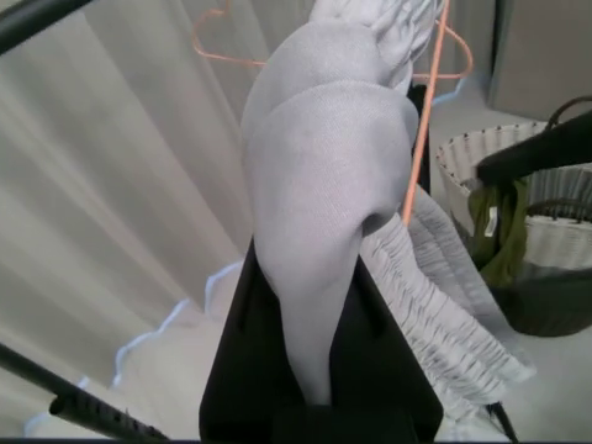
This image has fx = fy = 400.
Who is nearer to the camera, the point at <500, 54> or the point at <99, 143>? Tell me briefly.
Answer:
The point at <99, 143> is nearer.
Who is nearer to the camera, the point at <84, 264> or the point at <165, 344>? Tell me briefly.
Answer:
The point at <84, 264> is nearer.
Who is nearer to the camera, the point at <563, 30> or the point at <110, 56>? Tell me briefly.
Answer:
The point at <110, 56> is nearer.
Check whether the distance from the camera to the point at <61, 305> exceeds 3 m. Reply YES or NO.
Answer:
NO
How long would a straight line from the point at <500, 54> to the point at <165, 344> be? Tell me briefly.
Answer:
Roughly 1.655 m in a straight line.
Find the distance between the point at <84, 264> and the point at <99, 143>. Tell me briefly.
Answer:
Around 0.380 m.
